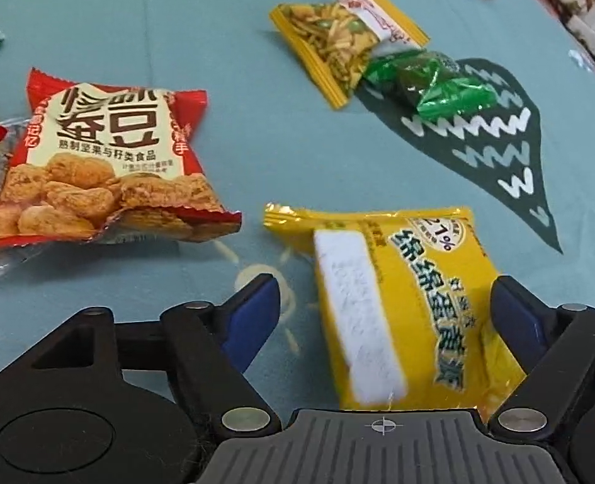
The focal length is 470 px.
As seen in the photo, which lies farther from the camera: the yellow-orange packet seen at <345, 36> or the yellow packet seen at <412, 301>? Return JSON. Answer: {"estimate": "yellow-orange packet"}
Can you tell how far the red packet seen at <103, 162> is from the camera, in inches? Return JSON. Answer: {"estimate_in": 5.4}
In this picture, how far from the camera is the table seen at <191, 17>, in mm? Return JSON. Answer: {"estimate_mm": 245}
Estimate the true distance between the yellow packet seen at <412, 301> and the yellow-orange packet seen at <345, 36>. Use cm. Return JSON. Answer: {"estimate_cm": 15.1}
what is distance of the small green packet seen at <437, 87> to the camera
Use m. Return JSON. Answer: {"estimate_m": 0.226}
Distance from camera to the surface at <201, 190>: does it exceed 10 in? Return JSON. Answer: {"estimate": false}
